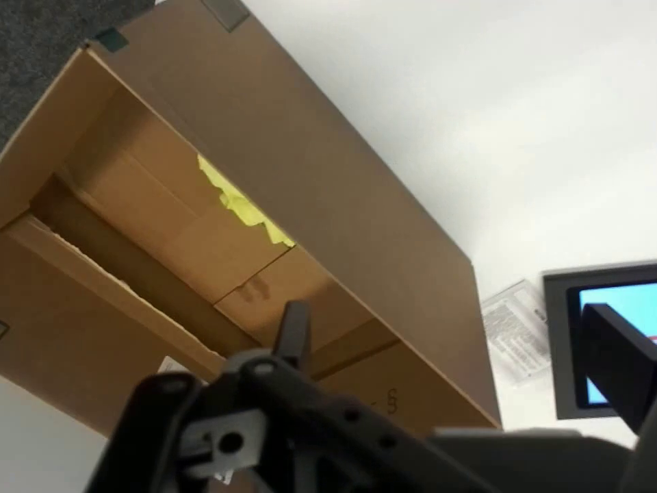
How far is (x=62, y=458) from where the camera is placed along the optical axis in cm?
127.9

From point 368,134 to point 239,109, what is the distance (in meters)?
0.23

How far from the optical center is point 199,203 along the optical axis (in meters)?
0.66

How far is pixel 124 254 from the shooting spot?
688mm

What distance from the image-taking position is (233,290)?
74.1 cm

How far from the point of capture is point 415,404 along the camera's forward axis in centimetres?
54.6

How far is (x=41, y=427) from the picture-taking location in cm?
128.4

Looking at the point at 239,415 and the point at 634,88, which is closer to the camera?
the point at 239,415

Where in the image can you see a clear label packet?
(517, 331)

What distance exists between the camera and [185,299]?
0.73 m

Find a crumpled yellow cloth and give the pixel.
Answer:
(244, 207)

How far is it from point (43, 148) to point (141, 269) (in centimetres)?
27.4

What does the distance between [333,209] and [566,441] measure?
0.36 metres

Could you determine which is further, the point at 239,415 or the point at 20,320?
the point at 20,320

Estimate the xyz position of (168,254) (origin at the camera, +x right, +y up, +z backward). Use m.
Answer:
(-0.224, -0.011, -0.715)

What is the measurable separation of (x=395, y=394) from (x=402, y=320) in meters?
0.18

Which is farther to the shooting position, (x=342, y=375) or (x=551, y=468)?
(x=342, y=375)

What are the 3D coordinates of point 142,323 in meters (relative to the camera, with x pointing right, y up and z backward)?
(-0.240, -0.099, -0.659)

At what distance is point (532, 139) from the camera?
0.58m
